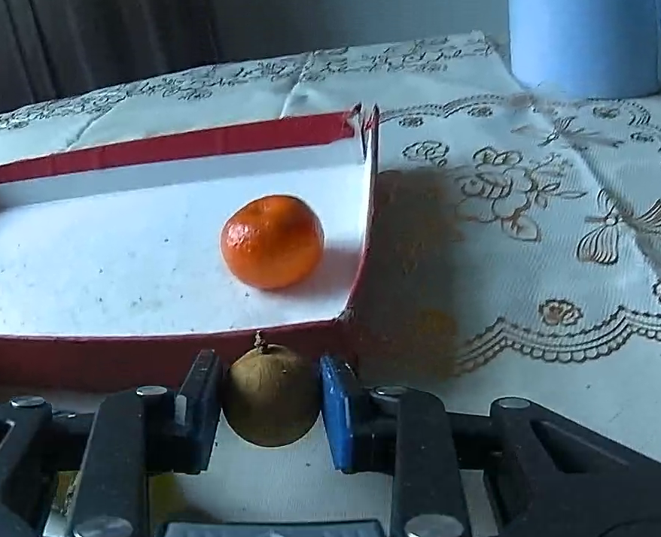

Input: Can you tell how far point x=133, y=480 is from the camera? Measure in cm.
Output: approx. 6.7 centimetres
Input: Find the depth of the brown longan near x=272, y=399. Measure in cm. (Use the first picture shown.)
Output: approx. 11.6 centimetres
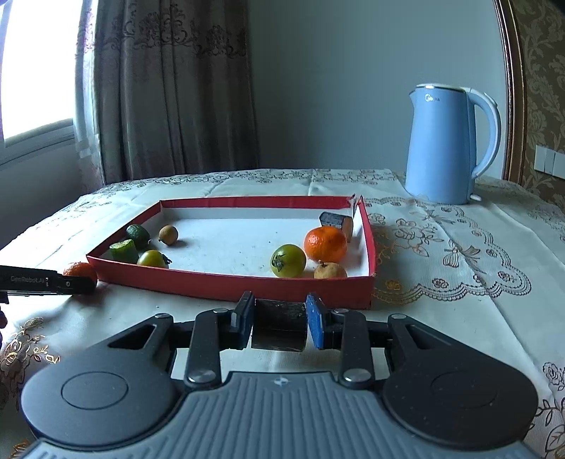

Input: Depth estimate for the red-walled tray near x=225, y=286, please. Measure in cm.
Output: approx. 21.6 centimetres
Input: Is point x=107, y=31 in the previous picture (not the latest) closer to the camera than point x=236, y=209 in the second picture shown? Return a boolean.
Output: false
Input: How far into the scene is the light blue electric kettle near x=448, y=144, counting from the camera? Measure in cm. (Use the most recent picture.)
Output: approx. 39.0 centimetres
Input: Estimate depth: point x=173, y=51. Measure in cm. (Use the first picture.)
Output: approx. 125.8 centimetres
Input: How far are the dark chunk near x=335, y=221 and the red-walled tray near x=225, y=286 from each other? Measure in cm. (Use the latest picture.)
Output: approx. 14.5 centimetres
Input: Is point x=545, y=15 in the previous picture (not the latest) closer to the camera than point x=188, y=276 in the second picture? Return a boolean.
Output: false
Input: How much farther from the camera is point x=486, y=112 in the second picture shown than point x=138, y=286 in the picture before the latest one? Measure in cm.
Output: 6.4 centimetres
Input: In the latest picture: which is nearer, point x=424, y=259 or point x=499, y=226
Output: point x=424, y=259
